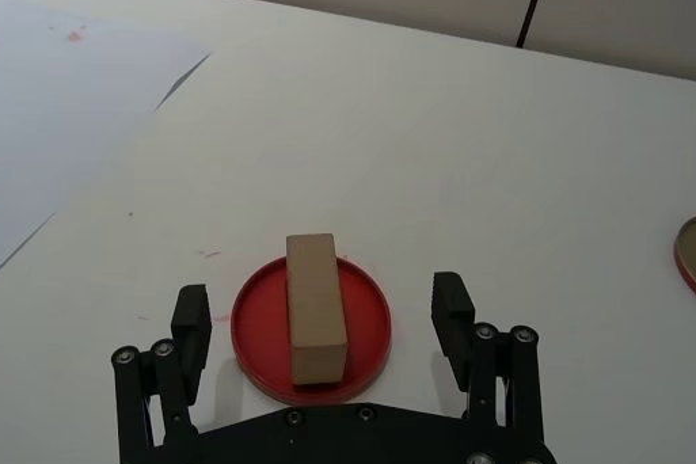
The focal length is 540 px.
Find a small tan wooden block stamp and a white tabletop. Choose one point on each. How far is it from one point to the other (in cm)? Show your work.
Small tan wooden block stamp: pixel (316, 307), depth ≈ 19.1 cm
White tabletop: pixel (418, 130), depth ≈ 31.4 cm
Offset in the image plane ≈ 9.3 cm
Depth offset = 31.4 - 19.1 = 12.3 cm
Distance = √(offset in the image plane² + depth offset²) = √(9.3² + 12.3²) = 15.4 cm
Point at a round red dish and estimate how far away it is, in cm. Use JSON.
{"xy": [261, 330], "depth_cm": 21.5}
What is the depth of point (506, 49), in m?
0.370
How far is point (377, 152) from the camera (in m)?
0.301
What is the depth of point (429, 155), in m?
0.300
